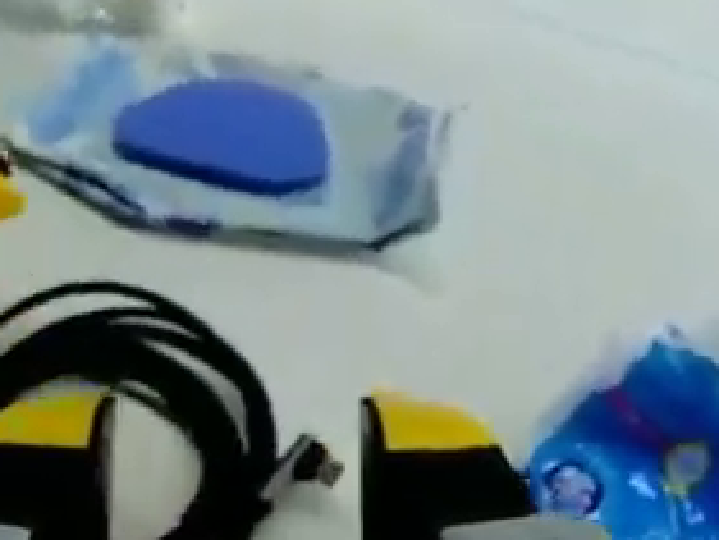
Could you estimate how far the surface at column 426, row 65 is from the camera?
0.332 m

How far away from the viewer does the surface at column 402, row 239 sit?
0.207 m

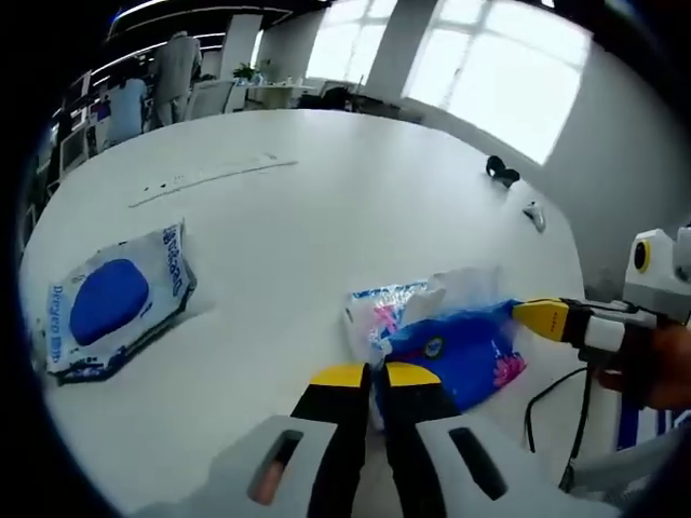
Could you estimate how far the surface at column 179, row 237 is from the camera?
0.152 m

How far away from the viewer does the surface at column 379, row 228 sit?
0.273 m

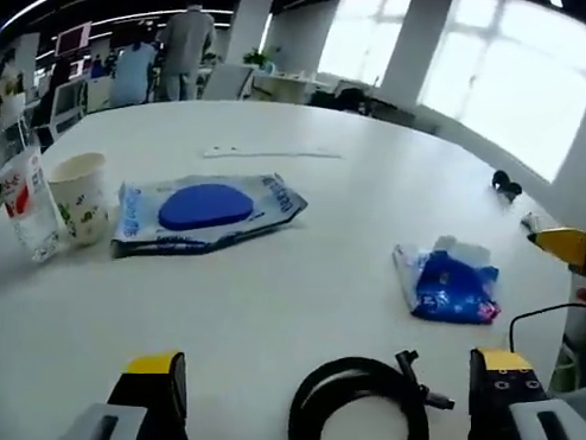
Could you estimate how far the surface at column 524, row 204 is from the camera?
0.818 m

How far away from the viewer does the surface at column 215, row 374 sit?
0.143 m

